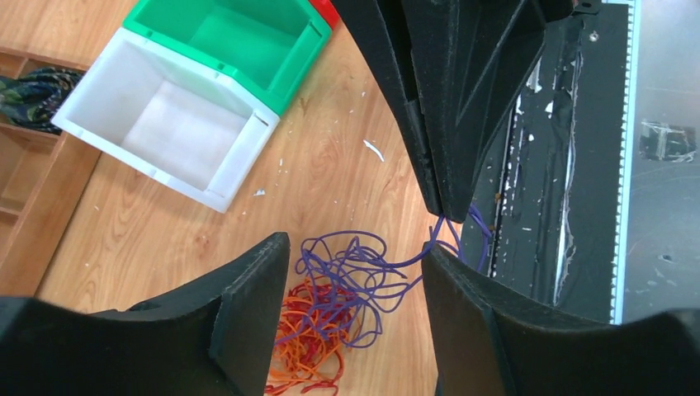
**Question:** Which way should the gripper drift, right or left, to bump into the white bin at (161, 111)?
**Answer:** left

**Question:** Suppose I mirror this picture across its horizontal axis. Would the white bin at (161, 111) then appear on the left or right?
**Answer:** left

